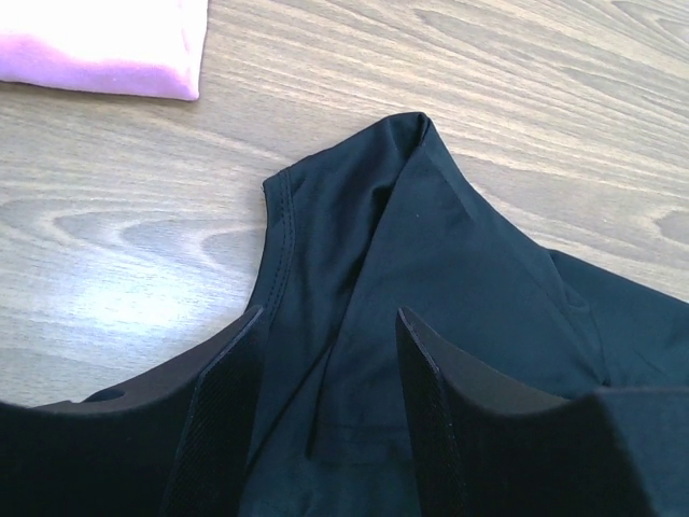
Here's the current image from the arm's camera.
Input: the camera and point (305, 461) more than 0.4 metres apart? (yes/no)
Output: No
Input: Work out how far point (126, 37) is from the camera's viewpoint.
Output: About 0.176 metres
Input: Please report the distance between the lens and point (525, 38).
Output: About 0.287 metres
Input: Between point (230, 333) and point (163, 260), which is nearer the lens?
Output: Point (230, 333)
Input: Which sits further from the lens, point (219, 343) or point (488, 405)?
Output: Point (219, 343)
